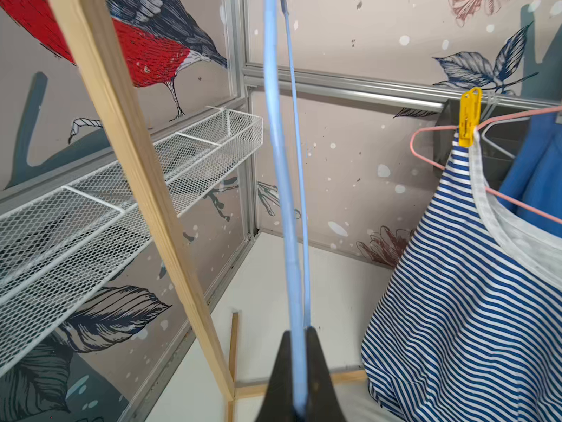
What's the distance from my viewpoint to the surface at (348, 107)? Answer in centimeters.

Approximately 50.4 cm.

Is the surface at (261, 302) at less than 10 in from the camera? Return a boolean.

False

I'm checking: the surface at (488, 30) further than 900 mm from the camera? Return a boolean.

False

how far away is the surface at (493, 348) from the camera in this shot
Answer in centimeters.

It's about 29.2 cm away.

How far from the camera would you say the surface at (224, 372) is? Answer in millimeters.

342 mm from the camera.

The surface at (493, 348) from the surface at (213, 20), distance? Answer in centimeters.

Looks like 64.4 cm.

